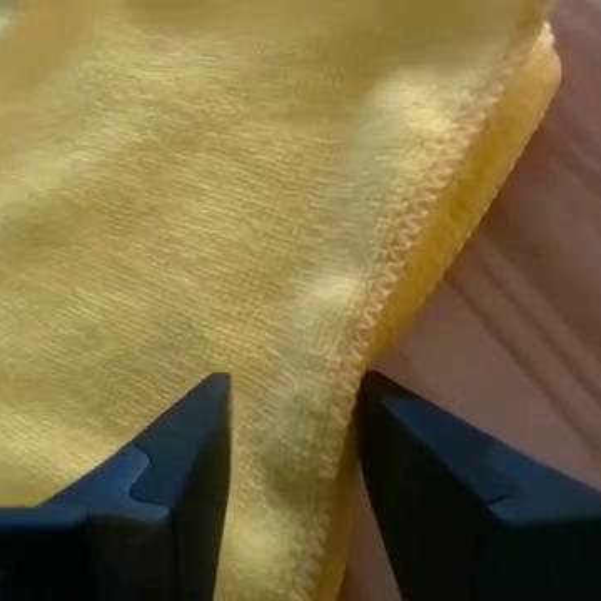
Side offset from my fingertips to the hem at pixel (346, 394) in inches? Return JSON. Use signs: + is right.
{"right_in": 0.4}
